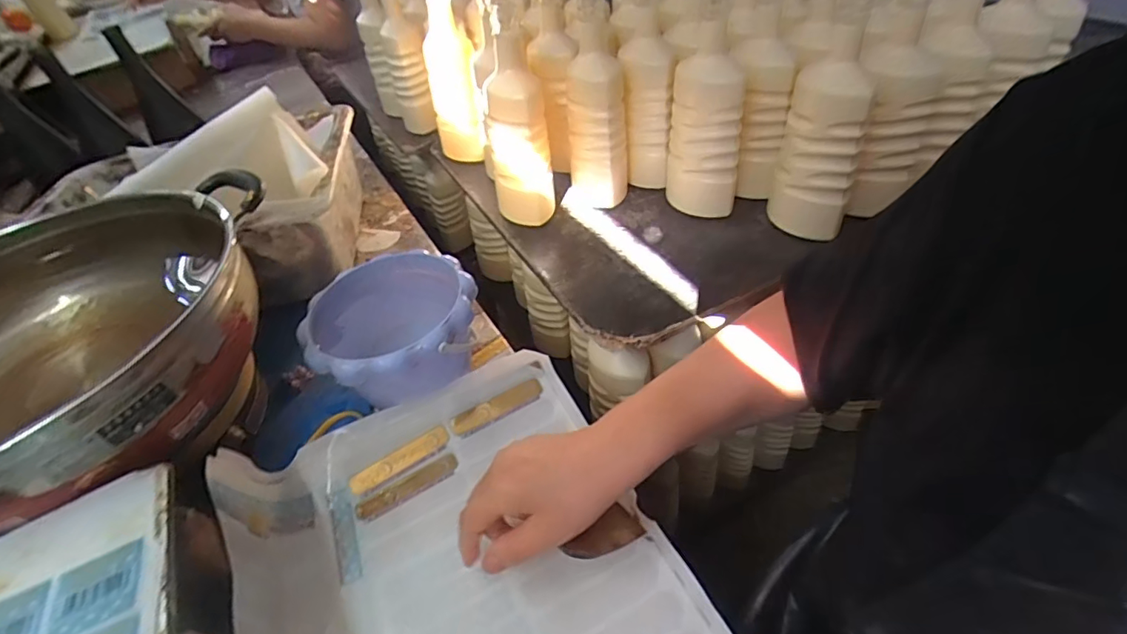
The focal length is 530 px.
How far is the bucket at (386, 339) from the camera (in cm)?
52.0
